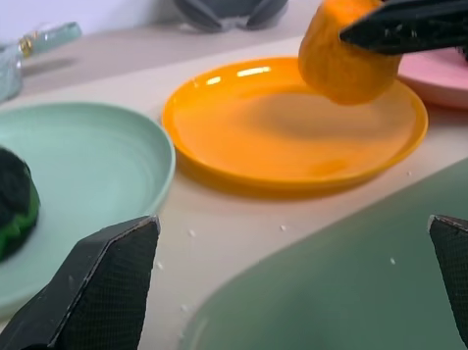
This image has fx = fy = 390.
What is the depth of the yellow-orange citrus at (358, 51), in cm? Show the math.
Physical size: about 6.2 cm
Opposite edges: (308, 29), (397, 69)
Size in the image = sqrt((397 - 308)^2 + (69 - 29)^2) = 98 px
Depth = focal length * physical size / size in the image = 390 * 6.2 / 98 = 24.7 cm
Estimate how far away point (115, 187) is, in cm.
24.5
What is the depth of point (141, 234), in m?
0.090
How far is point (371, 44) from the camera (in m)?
0.218
